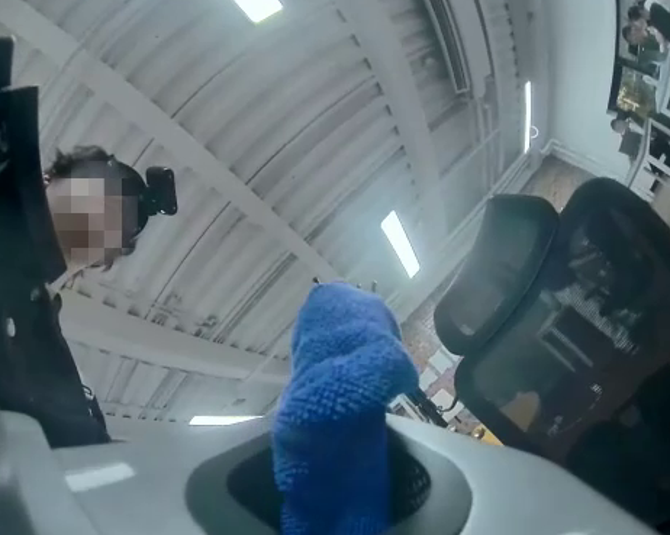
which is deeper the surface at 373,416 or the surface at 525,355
surface at 525,355
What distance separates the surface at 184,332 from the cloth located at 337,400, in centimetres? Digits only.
250
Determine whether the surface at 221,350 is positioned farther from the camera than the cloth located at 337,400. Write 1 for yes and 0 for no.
1
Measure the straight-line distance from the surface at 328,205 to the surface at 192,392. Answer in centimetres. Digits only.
295
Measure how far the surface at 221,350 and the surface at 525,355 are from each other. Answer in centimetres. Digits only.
263
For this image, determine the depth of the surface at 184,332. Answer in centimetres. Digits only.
193
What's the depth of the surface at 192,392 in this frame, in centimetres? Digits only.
237
